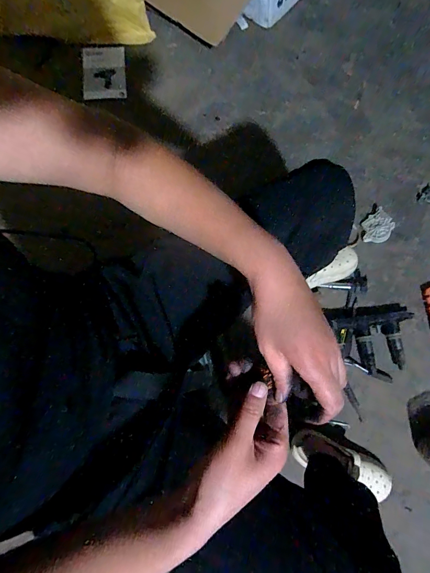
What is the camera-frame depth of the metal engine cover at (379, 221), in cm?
96.4
